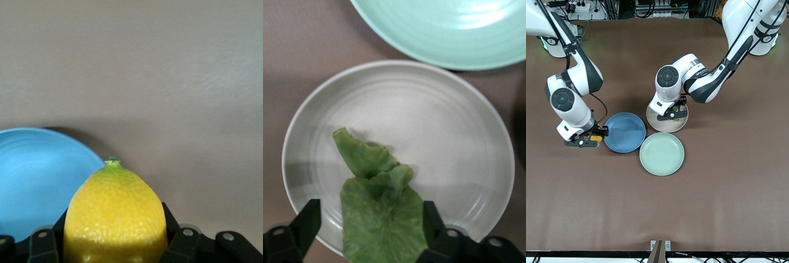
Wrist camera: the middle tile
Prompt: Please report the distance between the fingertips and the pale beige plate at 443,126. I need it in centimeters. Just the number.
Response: 9.3

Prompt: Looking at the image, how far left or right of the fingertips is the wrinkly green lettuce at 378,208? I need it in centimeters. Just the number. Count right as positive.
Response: 0.5

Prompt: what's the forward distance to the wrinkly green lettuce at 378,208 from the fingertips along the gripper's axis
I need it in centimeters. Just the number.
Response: 2.1

